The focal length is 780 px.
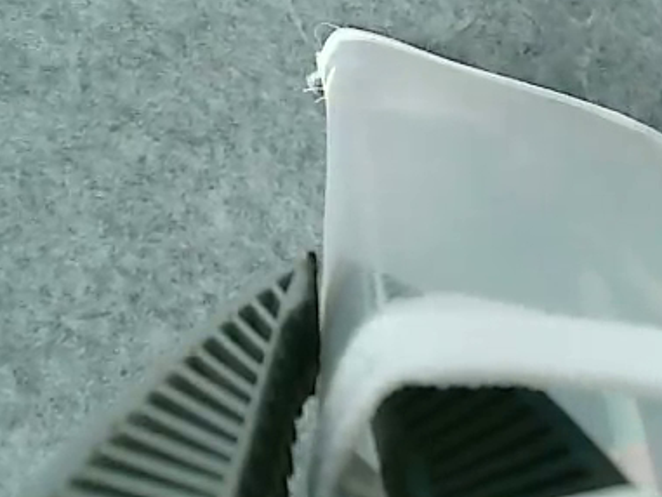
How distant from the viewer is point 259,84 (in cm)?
30.2

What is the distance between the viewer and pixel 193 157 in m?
0.297

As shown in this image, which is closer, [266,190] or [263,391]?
[263,391]

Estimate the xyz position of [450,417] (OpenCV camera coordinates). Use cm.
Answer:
(1.5, 2.1, 9.9)

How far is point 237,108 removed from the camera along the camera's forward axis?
30.0 cm

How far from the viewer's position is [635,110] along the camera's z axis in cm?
30.8

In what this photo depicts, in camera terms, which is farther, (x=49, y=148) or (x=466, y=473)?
(x=49, y=148)

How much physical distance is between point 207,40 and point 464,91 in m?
0.101

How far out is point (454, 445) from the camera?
94 mm

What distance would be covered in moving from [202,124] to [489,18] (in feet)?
0.402

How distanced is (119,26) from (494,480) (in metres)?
0.261

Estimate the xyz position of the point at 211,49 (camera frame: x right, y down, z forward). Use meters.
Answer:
(-0.046, -0.077, 0.303)

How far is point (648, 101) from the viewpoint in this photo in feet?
1.014

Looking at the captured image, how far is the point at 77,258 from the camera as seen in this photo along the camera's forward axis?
0.290 metres

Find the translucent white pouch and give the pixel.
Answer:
(544, 207)

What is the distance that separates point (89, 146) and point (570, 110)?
0.184 meters

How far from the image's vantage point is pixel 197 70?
302mm
